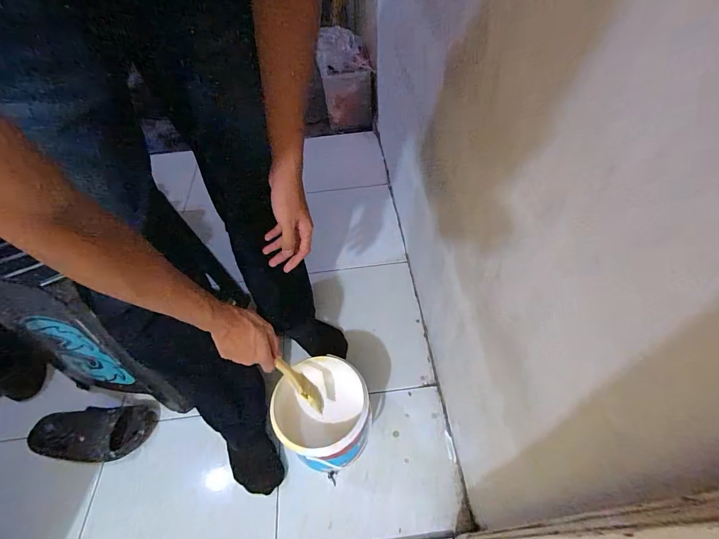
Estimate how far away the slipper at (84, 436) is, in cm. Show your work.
Edges: (26, 438), (154, 430)
True size parallel to the image plane ≈ 29.4 cm
Apparent size = √((154 − 26)² + (438 − 430)²) = 128 px
Focal length ≈ 350 px
Distance = focal length × true size / apparent size = 350 × 29.4 / 128 = 80.4 cm
